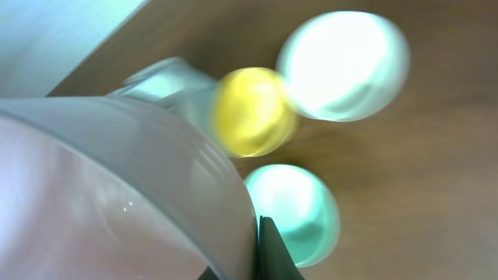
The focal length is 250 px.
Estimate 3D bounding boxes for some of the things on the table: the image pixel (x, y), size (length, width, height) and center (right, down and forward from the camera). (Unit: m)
yellow cup: [254, 115], [0.116, 0.105, 0.047], [0.005, -0.037, 0.368] m

